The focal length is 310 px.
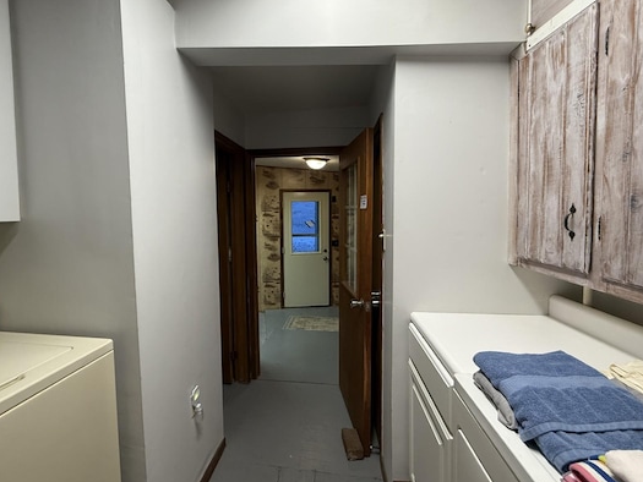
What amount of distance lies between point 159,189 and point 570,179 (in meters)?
1.49

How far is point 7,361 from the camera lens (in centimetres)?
89

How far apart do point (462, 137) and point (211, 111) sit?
1319 mm

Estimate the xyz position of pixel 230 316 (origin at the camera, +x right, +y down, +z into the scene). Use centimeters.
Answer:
(-81, 65, 269)

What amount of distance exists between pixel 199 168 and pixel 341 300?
4.87 feet

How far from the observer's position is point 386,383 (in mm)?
1702

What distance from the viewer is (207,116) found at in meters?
1.66

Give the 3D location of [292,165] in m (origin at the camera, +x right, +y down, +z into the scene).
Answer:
(-0.46, -1.13, 4.60)

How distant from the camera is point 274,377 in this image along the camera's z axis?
283 centimetres

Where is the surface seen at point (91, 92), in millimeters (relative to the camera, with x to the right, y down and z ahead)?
(-805, -519, 1017)

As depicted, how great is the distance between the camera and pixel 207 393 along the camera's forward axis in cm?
169

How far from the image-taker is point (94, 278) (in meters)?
1.08

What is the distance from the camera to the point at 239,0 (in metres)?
1.28

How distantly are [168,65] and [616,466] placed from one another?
1.71 metres

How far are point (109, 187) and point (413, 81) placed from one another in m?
1.33

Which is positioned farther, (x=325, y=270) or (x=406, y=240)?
(x=325, y=270)

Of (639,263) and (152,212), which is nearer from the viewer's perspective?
(639,263)

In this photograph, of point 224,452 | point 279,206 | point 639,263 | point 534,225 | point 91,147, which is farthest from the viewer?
point 279,206

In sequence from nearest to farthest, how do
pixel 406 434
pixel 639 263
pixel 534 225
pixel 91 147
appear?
pixel 639 263 → pixel 91 147 → pixel 534 225 → pixel 406 434

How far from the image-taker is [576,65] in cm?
106

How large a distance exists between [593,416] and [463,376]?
1.03ft

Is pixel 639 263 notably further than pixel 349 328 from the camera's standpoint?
No

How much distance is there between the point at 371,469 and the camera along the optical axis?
185cm
